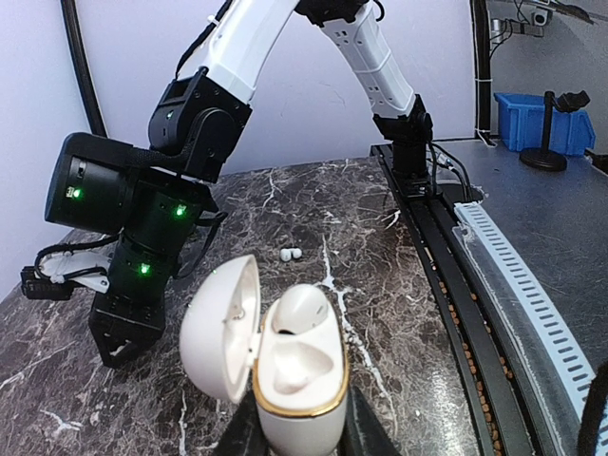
### how wide the earbud at pixel (302, 308) is? Tell me briefly.
Approximately 1.5 cm.

### Distance of the white charging case at pixel (300, 370) relative to the earbud at pixel (302, 308)? Tell me briefly.
Straight line: 1.9 cm.

### I'd like the distance from the camera to the earbud at pixel (302, 308). Tell me briefly.
Roughly 8.8 cm from the viewpoint.

### The white charging case at pixel (300, 370) is how far from the camera? Tell me briefly.
7.4 cm, roughly.

